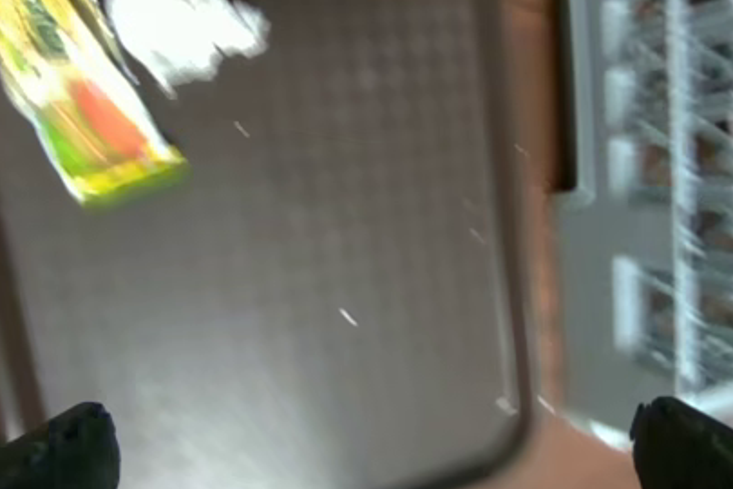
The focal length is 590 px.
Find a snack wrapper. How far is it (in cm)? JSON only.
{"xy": [67, 87], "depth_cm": 28.2}
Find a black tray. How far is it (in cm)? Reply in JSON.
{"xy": [281, 306], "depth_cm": 33.8}
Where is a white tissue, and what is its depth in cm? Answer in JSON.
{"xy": [180, 26], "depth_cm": 28.8}
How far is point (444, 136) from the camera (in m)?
0.365
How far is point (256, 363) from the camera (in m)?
0.335
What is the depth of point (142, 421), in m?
0.316
